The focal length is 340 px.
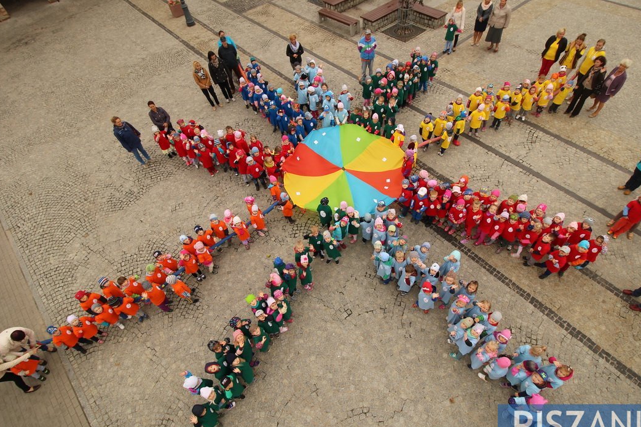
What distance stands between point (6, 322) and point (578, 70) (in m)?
19.2

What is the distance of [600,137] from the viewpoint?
11.4 m

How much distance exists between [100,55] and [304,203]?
51.2 feet

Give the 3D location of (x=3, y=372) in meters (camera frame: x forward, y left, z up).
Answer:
(7.20, 6.66, -3.36)

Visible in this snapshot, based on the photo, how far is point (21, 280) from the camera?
380 inches

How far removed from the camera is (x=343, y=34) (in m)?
17.3

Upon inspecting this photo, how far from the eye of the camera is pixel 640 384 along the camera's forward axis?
6.76m

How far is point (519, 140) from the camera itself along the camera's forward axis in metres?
11.6

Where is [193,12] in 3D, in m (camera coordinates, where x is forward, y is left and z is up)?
(19.99, 7.17, 11.36)

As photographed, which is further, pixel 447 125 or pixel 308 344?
pixel 447 125

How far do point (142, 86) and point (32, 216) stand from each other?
7.37 meters

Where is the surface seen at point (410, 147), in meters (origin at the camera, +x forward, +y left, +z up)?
(10.00, -2.63, 1.89)

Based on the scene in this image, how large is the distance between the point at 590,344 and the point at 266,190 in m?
9.28

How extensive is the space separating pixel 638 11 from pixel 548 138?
11.6 meters

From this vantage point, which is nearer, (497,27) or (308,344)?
(308,344)

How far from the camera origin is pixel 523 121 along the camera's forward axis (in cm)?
1215

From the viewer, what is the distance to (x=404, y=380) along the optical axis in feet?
23.7

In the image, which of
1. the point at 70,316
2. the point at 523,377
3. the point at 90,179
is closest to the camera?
the point at 523,377

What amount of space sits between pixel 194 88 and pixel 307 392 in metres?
13.3

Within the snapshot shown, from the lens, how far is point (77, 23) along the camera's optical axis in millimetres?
20398

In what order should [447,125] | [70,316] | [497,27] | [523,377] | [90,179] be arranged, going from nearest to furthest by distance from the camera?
[523,377], [70,316], [447,125], [90,179], [497,27]

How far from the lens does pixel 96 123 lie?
14.2 meters
